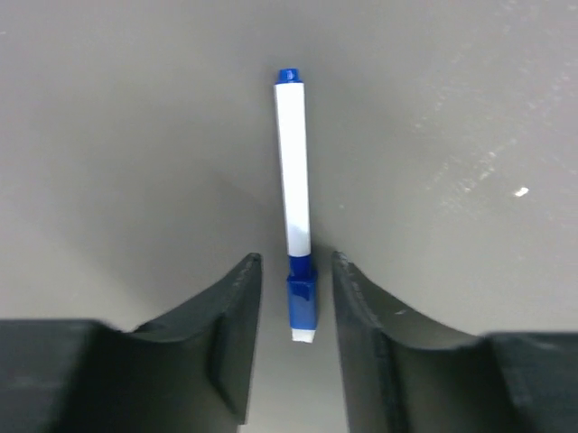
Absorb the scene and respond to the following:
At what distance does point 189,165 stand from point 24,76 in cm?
8.3

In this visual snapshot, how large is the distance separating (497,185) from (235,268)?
10.0 centimetres

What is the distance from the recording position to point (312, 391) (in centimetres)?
17.6

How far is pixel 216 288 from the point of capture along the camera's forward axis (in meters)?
0.104

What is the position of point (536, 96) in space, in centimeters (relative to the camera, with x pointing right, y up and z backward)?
(8.1, 4.0, -11.7)

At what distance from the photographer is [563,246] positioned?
130mm

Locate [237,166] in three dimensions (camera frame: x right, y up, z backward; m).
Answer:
(-0.023, 0.021, -0.146)

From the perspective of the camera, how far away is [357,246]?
0.481ft

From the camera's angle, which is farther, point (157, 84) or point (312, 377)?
point (312, 377)

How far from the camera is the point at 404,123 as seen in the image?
12.7 cm

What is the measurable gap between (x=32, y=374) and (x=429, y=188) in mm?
129

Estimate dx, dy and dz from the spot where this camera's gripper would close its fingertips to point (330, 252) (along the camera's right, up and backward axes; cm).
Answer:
(1.5, 0.4, 0.0)

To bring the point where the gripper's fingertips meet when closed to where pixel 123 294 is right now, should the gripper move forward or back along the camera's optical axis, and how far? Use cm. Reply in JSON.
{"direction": "forward", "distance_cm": 3.1}

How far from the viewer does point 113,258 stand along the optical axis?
17.5 centimetres

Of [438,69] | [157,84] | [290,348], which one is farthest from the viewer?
[290,348]

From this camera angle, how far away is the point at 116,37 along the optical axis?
13.9 cm

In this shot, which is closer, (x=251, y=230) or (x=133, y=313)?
(x=251, y=230)

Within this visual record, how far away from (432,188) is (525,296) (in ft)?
0.192

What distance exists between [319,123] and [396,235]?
0.177 feet

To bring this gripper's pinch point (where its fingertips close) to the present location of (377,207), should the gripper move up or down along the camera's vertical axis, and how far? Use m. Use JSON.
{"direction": "up", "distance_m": 0.023}

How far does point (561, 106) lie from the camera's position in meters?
0.116

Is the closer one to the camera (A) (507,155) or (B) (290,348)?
(A) (507,155)

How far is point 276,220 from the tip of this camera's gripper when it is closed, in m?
0.019

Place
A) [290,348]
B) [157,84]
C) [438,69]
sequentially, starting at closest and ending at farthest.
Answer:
[438,69] → [157,84] → [290,348]

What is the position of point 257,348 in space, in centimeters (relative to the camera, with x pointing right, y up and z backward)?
(-1.8, -6.5, -17.4)

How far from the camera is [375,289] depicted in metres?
0.102

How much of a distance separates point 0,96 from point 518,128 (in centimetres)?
21.5
